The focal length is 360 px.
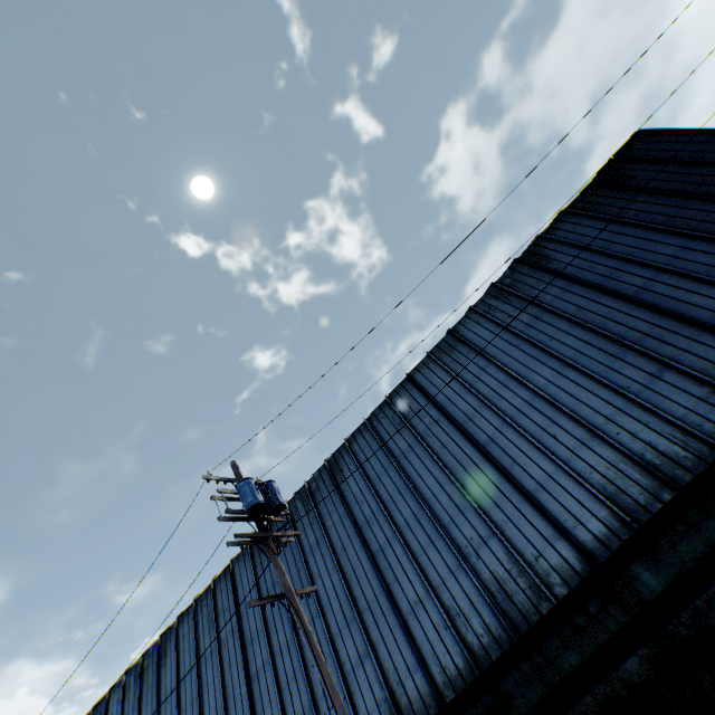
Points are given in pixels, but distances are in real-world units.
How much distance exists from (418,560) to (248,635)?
8810 mm

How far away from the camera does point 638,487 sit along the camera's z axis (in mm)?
9688

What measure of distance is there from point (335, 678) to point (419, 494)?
6.67 metres

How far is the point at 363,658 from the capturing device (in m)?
11.9

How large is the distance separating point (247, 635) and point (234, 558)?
3.84 meters

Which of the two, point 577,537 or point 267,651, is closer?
point 577,537

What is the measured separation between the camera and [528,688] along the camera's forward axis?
9.23m

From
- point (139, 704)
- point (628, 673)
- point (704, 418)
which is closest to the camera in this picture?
point (628, 673)

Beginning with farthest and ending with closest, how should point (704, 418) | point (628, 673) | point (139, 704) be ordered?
point (139, 704)
point (704, 418)
point (628, 673)

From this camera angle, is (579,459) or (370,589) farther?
(370,589)

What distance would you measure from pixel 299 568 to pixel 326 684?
29.1 ft

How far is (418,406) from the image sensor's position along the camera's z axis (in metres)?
15.6

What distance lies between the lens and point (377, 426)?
1648 centimetres

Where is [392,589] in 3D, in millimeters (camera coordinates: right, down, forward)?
(1225, 8070, 12445)

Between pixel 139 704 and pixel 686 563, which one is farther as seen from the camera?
pixel 139 704

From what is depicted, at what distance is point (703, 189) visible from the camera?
41.0ft

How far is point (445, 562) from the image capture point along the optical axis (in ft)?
38.7

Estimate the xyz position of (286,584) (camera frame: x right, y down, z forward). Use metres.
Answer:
(-1.64, 5.27, 8.29)

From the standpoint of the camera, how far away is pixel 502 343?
14.5m

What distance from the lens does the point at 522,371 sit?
43.9 feet

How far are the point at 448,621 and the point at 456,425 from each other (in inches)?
247

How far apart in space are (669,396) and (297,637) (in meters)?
15.3

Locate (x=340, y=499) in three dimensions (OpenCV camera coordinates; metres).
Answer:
(-0.76, 6.28, 15.75)
